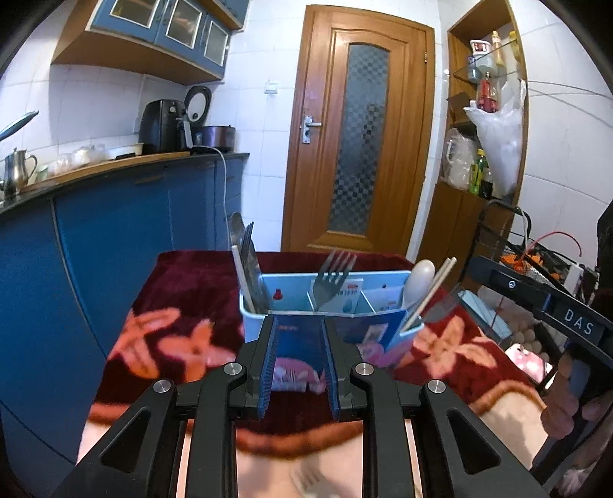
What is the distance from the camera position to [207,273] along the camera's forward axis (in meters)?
0.410

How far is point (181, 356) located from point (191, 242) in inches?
33.20

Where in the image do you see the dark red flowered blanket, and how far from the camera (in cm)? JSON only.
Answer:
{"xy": [179, 302], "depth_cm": 32.7}

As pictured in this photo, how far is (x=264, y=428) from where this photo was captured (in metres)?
0.179

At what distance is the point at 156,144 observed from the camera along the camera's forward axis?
0.830 m

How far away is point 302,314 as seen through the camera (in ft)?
0.570

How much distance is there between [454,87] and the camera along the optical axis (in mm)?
879

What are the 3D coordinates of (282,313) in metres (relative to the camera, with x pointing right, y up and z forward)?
(-0.014, -0.038, 0.172)

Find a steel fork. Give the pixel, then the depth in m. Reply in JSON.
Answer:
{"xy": [331, 277], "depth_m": 0.202}

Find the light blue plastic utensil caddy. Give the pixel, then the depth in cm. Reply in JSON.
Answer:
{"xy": [252, 321], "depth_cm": 17.8}

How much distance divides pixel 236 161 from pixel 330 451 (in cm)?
143.0

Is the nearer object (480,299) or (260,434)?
(260,434)

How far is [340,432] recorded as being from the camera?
0.591 feet

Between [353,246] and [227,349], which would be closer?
[227,349]

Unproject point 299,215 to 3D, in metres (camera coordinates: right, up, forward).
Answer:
(-0.011, 0.303, 1.505)

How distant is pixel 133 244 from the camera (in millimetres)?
608

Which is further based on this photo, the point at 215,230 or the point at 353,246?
the point at 353,246

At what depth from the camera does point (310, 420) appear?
192 millimetres

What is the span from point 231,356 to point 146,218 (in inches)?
24.81

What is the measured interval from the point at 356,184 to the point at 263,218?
25.76 inches
